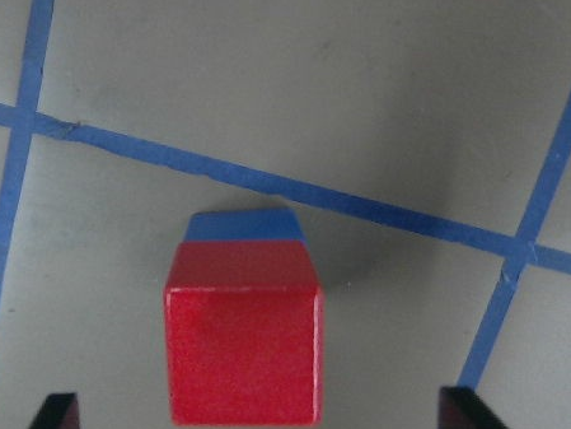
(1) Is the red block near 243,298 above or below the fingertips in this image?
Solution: above
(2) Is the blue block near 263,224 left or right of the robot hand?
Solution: right
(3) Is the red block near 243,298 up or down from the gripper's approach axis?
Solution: up
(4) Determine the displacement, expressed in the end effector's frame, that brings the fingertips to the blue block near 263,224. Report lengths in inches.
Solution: right by 0.4, up by 1.3, forward by 3.7
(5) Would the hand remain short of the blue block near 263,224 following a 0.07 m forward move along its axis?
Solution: yes
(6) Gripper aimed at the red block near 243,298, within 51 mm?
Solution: yes
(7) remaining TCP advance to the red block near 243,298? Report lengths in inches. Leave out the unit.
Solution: 1.0
